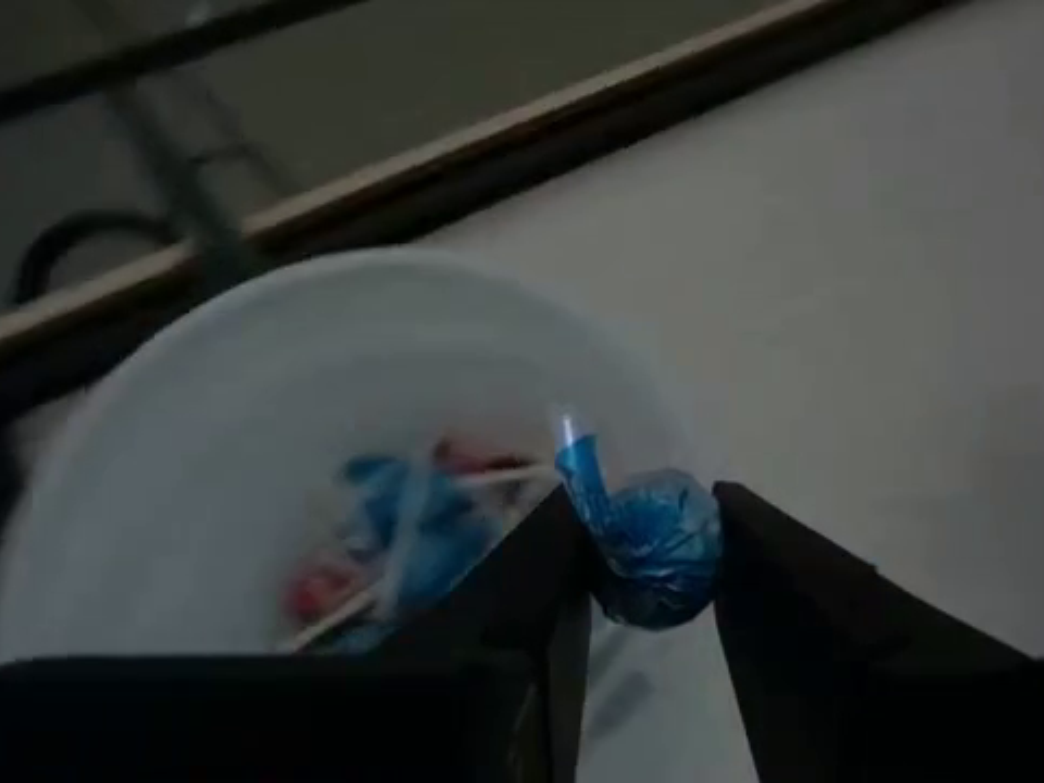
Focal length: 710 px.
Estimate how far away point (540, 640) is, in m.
0.060
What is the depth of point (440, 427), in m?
0.253
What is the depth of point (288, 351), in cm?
17.7
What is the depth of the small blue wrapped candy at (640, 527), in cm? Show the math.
Physical span: about 1.6 cm
Edges: (595, 541), (716, 504)
Span in the image = sqrt((716 - 595)^2 + (541 - 504)^2) = 127 px
Depth = focal length * physical span / span in the image = 710 * 1.6 / 127 = 8.9 cm
